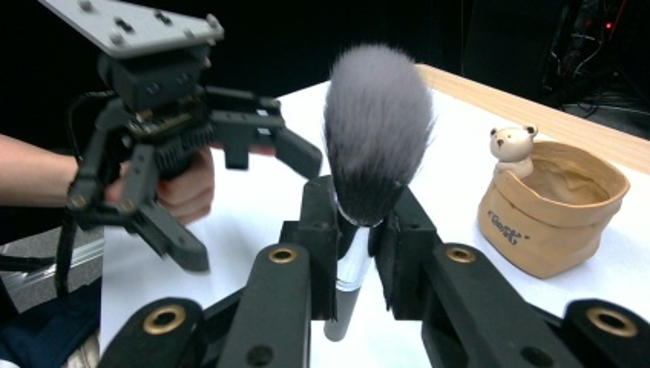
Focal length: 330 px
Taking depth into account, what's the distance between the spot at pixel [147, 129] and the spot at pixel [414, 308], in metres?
0.176 m
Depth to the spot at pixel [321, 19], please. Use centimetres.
105.7 cm
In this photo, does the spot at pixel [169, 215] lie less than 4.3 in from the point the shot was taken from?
no
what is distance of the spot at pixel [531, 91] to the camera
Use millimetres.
1510 mm
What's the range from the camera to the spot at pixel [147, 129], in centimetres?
19.0 cm
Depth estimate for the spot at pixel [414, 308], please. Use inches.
3.2 in
